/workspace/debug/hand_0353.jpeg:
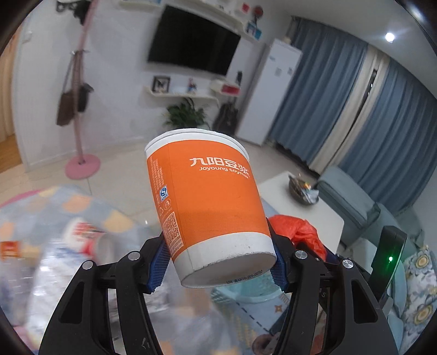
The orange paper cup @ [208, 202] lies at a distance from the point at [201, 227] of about 1.3 centimeters.
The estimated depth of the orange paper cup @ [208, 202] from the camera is 8.2 centimeters.
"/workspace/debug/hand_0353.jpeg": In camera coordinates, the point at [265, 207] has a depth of 90.3 centimeters.
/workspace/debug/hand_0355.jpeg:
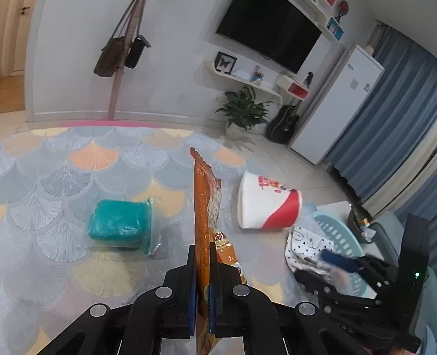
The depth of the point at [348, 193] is 254.2 centimeters.
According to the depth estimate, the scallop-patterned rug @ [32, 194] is 14.3 centimeters from the camera.
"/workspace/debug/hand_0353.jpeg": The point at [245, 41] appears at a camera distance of 165.1 centimeters.
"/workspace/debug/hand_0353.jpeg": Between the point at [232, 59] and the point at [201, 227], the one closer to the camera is the point at [201, 227].
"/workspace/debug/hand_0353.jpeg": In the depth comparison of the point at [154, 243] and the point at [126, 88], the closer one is the point at [154, 243].
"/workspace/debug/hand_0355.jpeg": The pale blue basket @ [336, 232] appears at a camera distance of 53.6 centimeters.
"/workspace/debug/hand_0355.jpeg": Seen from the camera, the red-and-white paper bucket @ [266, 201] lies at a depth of 23.6 centimeters.
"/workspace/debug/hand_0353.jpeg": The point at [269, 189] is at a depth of 104.8 centimeters.
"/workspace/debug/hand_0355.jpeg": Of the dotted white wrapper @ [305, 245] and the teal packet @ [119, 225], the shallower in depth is the teal packet.
